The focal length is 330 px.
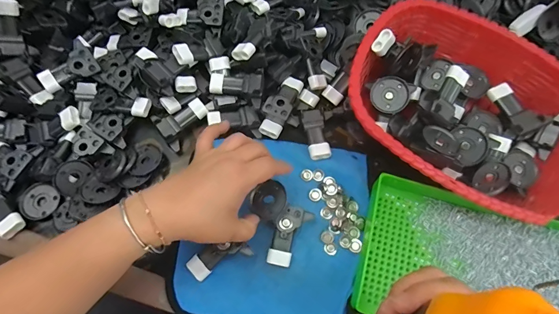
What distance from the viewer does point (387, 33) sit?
347mm

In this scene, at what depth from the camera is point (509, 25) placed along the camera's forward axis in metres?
0.450

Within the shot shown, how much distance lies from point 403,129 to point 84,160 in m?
0.367

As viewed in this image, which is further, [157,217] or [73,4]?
[73,4]

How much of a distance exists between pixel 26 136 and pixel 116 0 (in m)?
0.203

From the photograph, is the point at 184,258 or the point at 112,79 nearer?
the point at 184,258

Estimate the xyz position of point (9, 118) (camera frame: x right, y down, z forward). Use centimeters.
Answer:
(-32.5, -4.6, 40.3)

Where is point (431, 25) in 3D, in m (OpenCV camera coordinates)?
(0.176, -0.152, 0.388)

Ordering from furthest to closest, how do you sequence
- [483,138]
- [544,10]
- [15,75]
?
1. [544,10]
2. [15,75]
3. [483,138]

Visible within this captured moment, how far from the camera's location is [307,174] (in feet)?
1.317

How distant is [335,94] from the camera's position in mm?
426

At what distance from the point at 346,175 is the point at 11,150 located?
39.2 centimetres

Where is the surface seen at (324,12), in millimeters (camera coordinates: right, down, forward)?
(61, -198, 457)

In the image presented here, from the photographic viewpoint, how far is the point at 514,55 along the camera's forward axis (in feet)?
1.259

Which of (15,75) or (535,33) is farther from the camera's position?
(535,33)

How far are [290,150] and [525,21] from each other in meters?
0.361

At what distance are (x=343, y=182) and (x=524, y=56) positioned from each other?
249 mm

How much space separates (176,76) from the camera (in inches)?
16.21

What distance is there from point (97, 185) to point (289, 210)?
0.225 meters

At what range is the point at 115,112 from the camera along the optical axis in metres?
0.407

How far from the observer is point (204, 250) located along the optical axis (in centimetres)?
36.0

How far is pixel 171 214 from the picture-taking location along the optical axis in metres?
0.273

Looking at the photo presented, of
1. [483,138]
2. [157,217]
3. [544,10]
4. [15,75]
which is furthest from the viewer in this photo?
[544,10]
